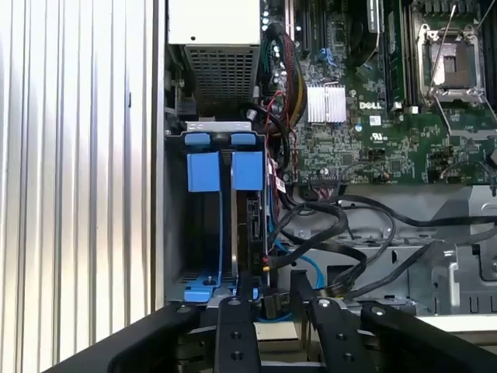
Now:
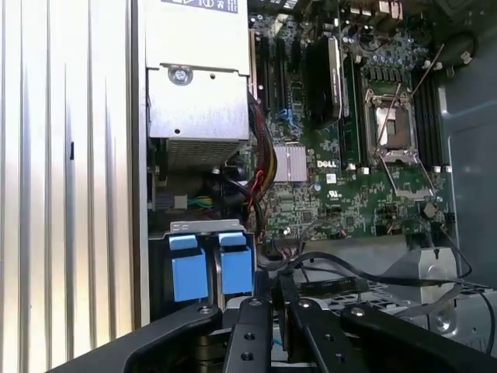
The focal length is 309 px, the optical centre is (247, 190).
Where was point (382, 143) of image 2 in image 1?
[438, 82]
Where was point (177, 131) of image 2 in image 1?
[193, 38]
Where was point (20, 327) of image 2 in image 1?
[87, 244]
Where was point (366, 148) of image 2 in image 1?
[417, 88]
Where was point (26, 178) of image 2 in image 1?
[92, 121]
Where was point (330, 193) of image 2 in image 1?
[373, 135]
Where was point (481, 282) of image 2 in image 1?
out of view
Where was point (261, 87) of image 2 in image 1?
[299, 28]
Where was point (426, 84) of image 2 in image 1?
out of view
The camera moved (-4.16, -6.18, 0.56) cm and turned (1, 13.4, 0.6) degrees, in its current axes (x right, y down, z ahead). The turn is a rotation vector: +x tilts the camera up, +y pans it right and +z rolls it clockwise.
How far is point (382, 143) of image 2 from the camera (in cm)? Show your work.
Same point in image 1: (438, 82)
Lens distortion: small
With the camera's turn undone = (438, 82) rotated by (-1, -13.4, -0.6) degrees = (348, 97)
Parallax in y = 97 - 143 = -46 px
Pixels from centre = 97 - 190 = -93 px
Depth = (focal length * move down - pixels from centre * move ahead) / parallax = (309 * (-6.18) - (-93) * 0.56) / (-46) = (-1909.62 - (-52.08)) / (-46) = -1857.54 / (-46) = 40.4 cm
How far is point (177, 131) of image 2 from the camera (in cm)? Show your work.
Same point in image 1: (193, 38)
Lens distortion: small
With the camera's turn undone = (193, 38) rotated by (-1, -13.4, -0.6) degrees = (113, 35)
Parallax in y = 35 - 131 = -96 px
Pixels from centre = 35 - 190 = -155 px
Depth = (focal length * move down - pixels from centre * move ahead) / parallax = (309 * (-6.18) - (-155) * 0.56) / (-96) = (-1909.62 - (-86.8)) / (-96) = -1822.82 / (-96) = 19.0 cm
